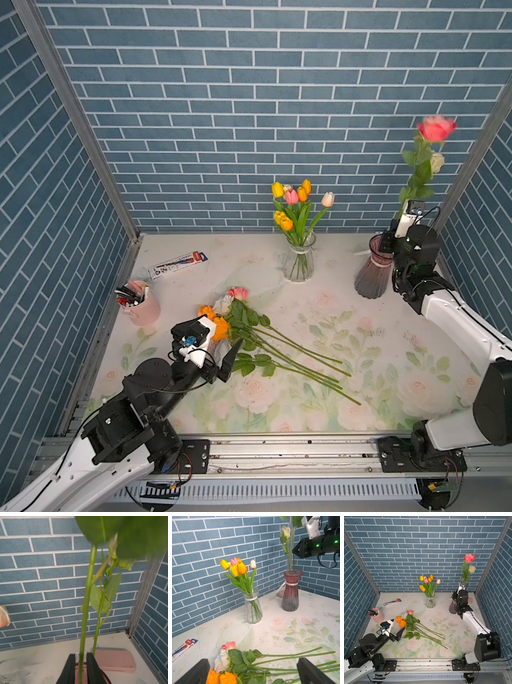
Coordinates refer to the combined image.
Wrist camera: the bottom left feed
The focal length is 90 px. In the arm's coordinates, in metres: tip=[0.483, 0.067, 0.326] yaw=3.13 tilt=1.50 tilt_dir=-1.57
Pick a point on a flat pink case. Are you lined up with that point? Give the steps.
Flat pink case: pixel (115, 659)
Going straight down, the gripper lands at: (79, 657)
Gap right in the picture ≈ 0.137 m
Gap up in the picture ≈ 0.169 m, ignoring height (the point only appears below the landing spot because of the viewpoint)
Picture right, in the arm's axes = (cos(yaw), sin(yaw)) = (cos(3.13), sin(3.13)) = (-1.000, 0.012)
Picture up, in the arm's axes = (-sin(yaw), cos(yaw)) = (-0.012, -1.000)
Move = gap right * picture right + gap up * picture up = 0.137 * (-1.000, 0.012) + 0.169 * (-0.012, -1.000) = (-0.139, -0.167) m
New position = tip + move = (0.483, 0.067) + (-0.139, -0.167) = (0.344, -0.100) m
Distance to move = sqrt((-0.139)^2 + (-0.167)^2) = 0.217 m
Lined up (within 0.02 m)? 0.217 >= 0.02, so no
